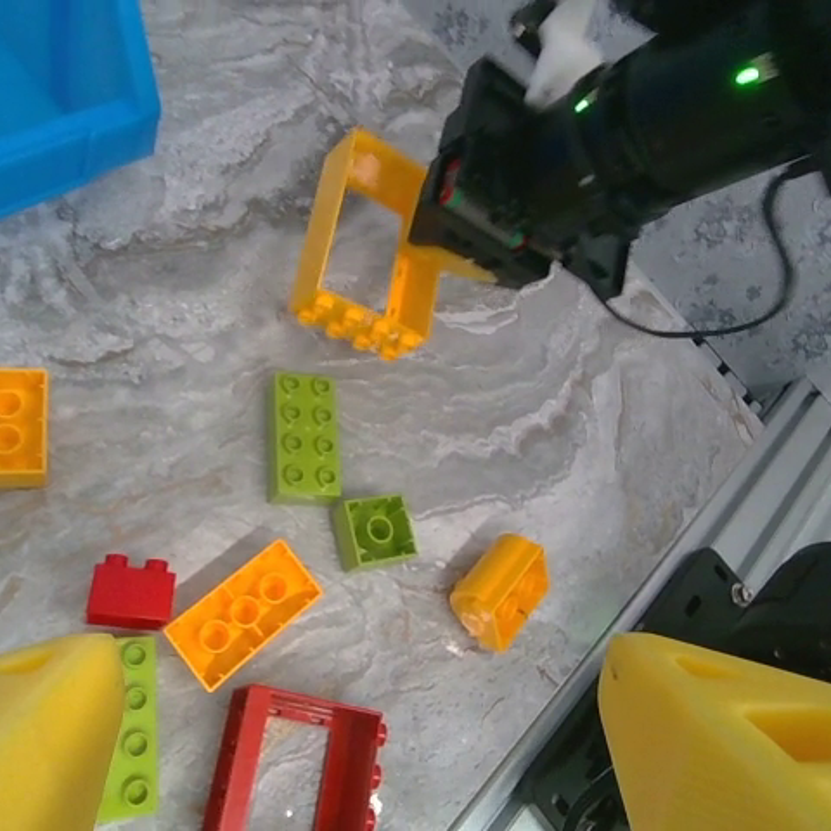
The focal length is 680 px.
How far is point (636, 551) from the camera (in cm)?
40.5
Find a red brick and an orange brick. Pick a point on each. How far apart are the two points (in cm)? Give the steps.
Red brick: at (130, 594), depth ≈ 26.3 cm
Orange brick: at (243, 613), depth ≈ 28.8 cm
Offset in the image plane ≈ 4.2 cm
Depth offset = 28.8 − 26.3 = 2.5 cm
Distance = √(offset in the image plane² + depth offset²) = √(4.2² + 2.5²) = 4.9 cm
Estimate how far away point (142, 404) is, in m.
0.33
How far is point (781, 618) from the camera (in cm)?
26.4
